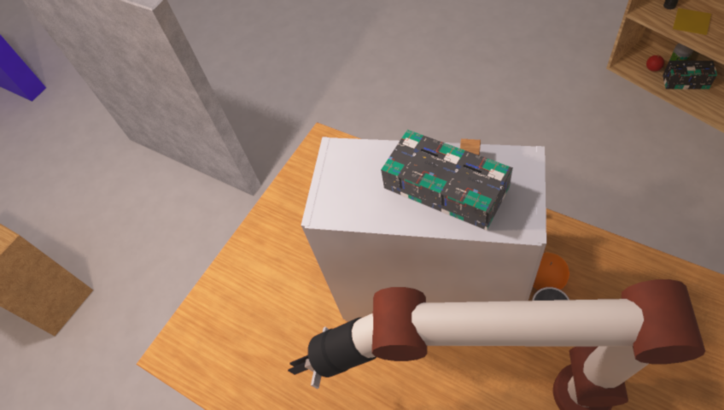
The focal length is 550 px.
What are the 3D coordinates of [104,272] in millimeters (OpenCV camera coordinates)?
(-959, 253, 2065)

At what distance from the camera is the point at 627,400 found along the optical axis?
896mm

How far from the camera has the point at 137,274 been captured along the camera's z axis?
80.44 inches

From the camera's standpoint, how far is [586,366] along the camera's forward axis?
2.966 ft

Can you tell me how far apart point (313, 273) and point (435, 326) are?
20.86 inches

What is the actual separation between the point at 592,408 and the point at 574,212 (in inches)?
41.62

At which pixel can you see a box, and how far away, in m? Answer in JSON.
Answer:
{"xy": [446, 178], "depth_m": 0.797}

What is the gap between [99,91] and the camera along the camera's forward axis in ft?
6.936

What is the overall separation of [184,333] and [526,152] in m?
0.822

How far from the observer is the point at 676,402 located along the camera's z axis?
3.345 ft

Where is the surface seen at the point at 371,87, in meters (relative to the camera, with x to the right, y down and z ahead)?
(0.042, -0.505, 2.386)

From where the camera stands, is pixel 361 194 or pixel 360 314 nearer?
pixel 361 194

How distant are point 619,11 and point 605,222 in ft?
3.571

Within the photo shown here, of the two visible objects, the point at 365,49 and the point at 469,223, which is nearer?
the point at 469,223

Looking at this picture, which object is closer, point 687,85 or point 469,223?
point 469,223

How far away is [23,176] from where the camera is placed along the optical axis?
2376mm

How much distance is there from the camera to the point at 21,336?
1969mm

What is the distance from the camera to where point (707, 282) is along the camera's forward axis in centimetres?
112.9
